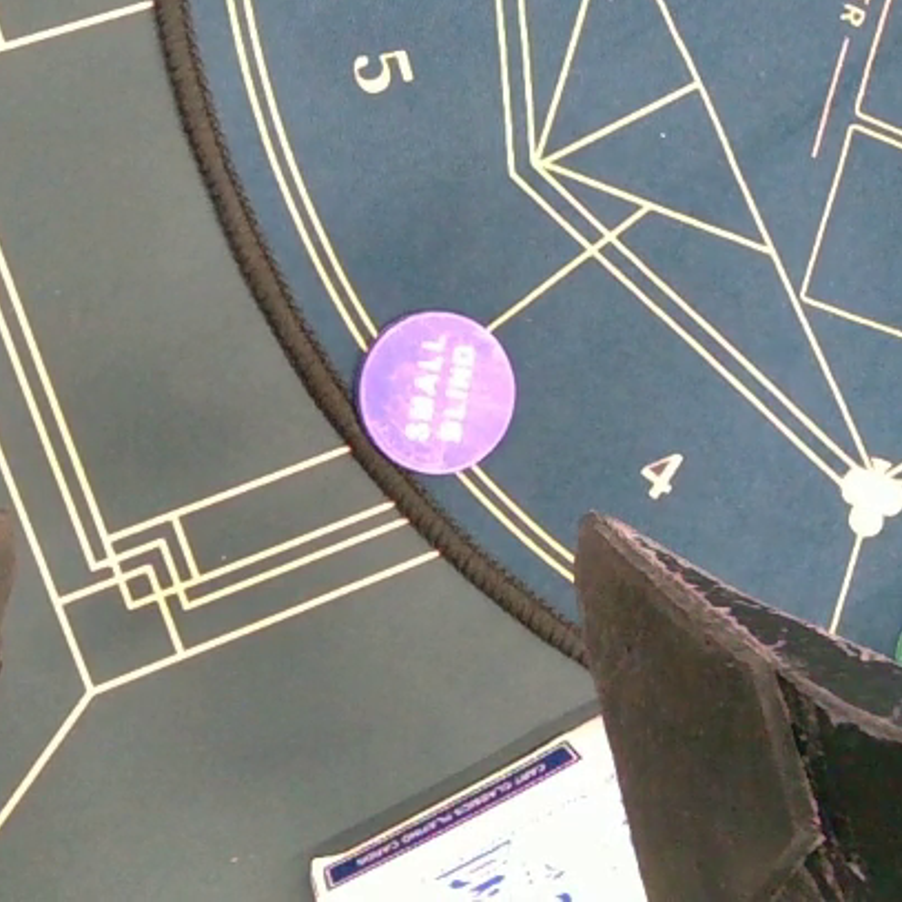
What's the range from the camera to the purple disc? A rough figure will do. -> 28 cm.
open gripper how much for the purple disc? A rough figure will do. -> 5 cm.
